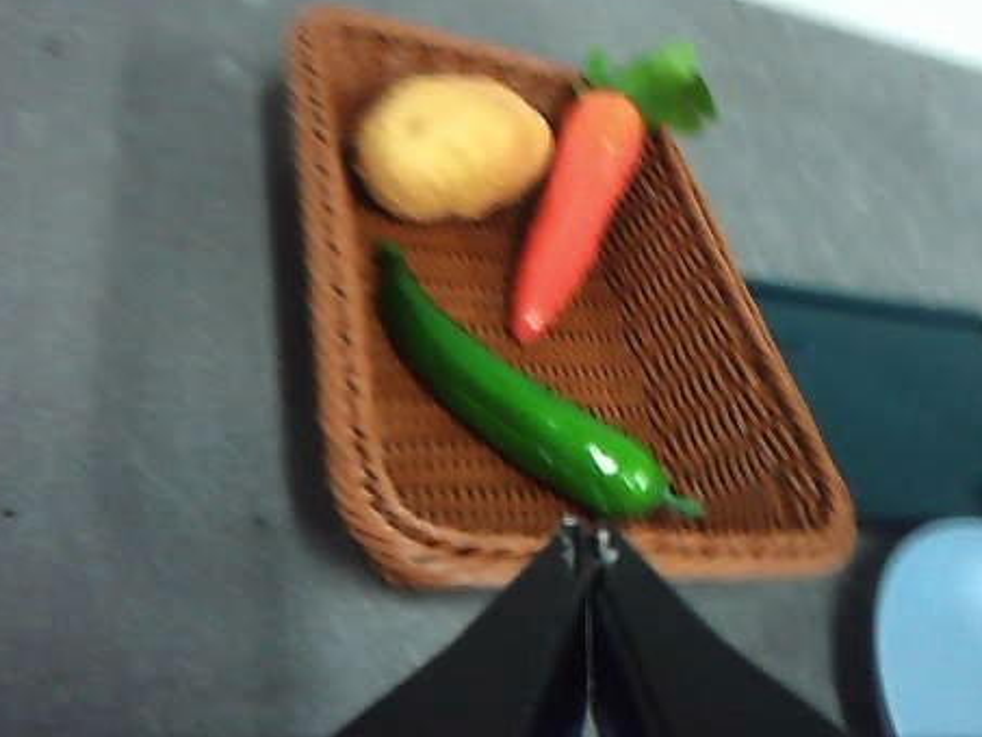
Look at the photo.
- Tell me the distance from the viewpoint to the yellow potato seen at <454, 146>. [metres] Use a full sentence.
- The depth of the yellow potato seen at <454, 146> is 0.420 m.
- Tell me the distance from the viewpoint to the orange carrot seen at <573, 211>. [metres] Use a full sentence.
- The depth of the orange carrot seen at <573, 211> is 0.442 m.
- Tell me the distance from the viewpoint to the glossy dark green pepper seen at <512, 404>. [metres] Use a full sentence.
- The depth of the glossy dark green pepper seen at <512, 404> is 0.364 m.
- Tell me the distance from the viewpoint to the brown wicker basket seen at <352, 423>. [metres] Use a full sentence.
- The depth of the brown wicker basket seen at <352, 423> is 0.297 m.
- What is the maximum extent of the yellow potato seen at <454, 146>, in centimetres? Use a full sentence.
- The overall length of the yellow potato seen at <454, 146> works out to 9.1 cm.
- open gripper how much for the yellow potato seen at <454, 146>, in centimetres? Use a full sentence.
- The yellow potato seen at <454, 146> is approximately 6.4 cm in width.
